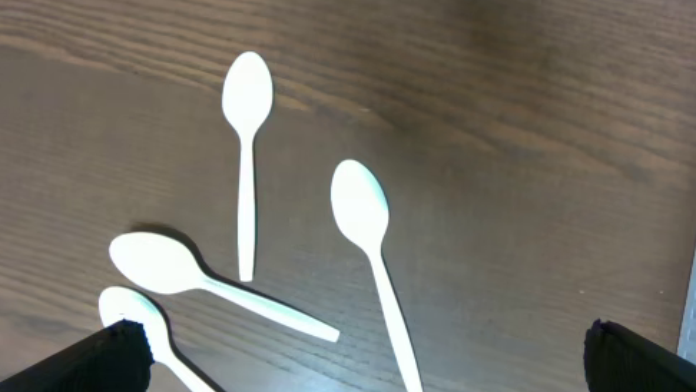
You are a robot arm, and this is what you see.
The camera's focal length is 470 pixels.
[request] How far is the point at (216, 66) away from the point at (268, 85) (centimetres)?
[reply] 4.4
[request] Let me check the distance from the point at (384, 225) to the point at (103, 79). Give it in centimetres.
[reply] 24.2
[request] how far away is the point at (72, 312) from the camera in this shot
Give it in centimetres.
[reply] 33.9
